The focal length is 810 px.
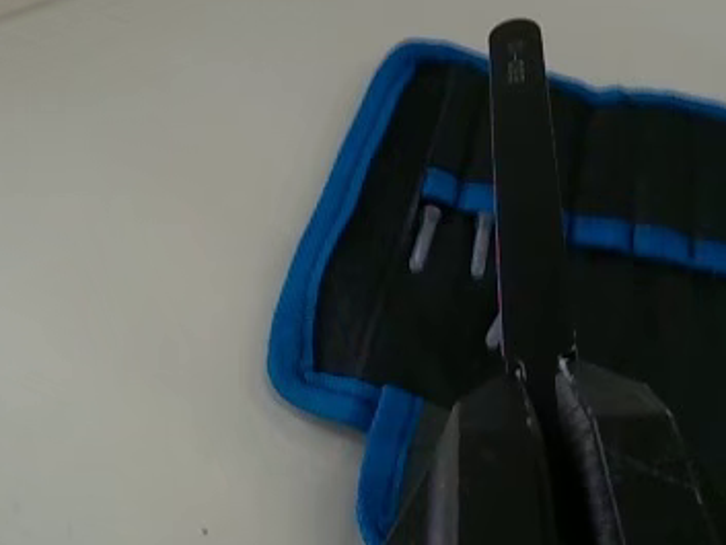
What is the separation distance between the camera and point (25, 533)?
0.544ft

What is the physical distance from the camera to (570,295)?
0.106 metres

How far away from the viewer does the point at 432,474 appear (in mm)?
73

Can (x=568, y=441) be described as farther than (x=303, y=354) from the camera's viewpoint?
No

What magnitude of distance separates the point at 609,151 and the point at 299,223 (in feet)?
0.340

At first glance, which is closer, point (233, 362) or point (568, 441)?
point (568, 441)

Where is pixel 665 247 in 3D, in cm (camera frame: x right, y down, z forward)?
(8.8, -0.7, 22.9)

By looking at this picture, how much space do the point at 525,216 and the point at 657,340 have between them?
0.114 metres

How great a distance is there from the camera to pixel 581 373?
0.294 ft

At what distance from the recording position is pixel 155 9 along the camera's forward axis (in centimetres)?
28.5

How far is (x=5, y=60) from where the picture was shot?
10.29 inches

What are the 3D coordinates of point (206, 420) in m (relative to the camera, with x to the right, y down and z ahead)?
(-0.035, 0.033, 0.186)

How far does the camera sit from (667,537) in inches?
2.36

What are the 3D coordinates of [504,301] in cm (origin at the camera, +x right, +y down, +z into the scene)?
(1.9, 0.4, 10.7)

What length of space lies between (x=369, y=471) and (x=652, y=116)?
16.4 centimetres

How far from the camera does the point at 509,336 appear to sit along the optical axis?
0.103m

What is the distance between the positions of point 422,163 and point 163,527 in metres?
0.131

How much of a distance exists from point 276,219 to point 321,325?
0.119ft

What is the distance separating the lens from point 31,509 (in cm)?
16.9

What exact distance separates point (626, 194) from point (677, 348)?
0.055m

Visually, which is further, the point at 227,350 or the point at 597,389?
the point at 227,350
